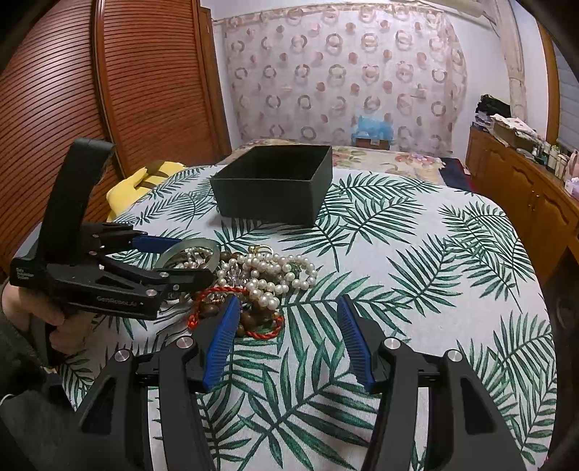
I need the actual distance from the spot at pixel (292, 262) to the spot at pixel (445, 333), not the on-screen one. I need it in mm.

149 millimetres

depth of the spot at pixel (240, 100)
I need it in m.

1.942 metres

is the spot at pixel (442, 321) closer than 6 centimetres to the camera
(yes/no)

no

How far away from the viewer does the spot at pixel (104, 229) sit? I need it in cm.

16.3 centimetres

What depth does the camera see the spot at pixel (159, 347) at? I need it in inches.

6.0 inches

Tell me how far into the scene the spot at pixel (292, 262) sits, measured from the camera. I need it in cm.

20.4 centimetres

